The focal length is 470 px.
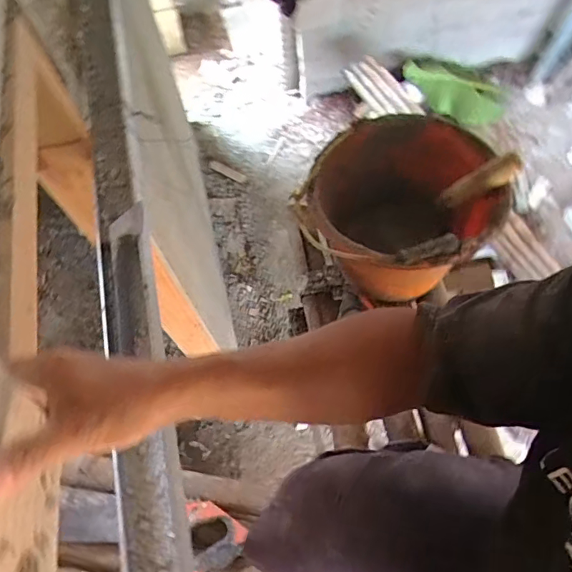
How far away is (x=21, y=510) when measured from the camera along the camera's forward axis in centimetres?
28.3

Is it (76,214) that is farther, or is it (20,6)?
(76,214)

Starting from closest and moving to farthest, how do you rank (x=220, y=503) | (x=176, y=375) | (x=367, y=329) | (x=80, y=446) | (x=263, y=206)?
(x=80, y=446)
(x=176, y=375)
(x=367, y=329)
(x=220, y=503)
(x=263, y=206)

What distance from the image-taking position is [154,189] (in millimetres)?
1926

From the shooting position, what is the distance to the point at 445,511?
0.379 metres

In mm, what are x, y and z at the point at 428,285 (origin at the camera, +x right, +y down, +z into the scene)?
(227, -1, 754)

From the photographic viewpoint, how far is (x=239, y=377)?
0.326 meters

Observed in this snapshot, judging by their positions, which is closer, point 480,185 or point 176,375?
point 176,375

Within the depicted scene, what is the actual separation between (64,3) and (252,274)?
6.320 ft

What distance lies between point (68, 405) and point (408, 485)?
0.894 ft

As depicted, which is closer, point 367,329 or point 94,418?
point 94,418

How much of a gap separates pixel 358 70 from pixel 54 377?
2754 millimetres

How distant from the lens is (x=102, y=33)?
1.009m

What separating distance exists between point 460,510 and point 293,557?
0.138 metres

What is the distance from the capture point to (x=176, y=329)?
1.428m

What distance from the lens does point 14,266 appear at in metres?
0.467

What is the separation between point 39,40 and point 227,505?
778mm

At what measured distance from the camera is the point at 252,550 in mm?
401

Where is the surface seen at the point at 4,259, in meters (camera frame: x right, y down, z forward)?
(-0.273, -0.025, 0.459)

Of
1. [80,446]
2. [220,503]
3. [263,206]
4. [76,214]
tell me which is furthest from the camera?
[263,206]

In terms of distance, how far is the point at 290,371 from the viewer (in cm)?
34.0

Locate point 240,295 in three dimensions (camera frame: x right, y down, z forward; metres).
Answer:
(-0.256, 0.054, 2.669)

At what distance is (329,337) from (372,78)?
256.1 cm
